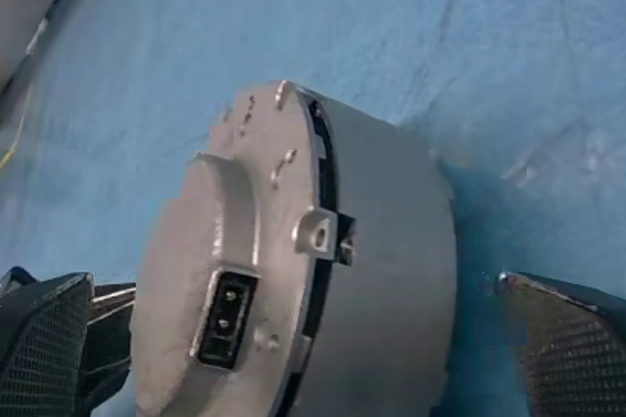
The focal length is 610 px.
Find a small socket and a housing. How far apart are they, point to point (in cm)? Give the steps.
Small socket: pixel (220, 312), depth ≈ 10.7 cm
Housing: pixel (387, 316), depth ≈ 9.9 cm
Gap in the image plane ≈ 2.7 cm
Depth gap = 10.7 - 9.9 = 0.8 cm
Total distance = √(gap in the image plane² + depth gap²) = √(2.7² + 0.8²) = 2.8 cm
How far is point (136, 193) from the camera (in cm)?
32.2
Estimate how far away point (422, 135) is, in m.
0.15
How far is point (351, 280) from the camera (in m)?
0.10
